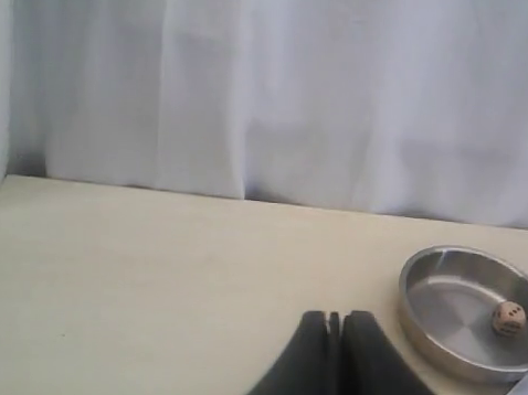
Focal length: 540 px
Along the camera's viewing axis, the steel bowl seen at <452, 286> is 66.3 centimetres out.
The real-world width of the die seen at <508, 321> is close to 3.6 centimetres.
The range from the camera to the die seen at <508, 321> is 60.3 centimetres.
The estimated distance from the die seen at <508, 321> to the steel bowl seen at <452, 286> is 8.4 centimetres.
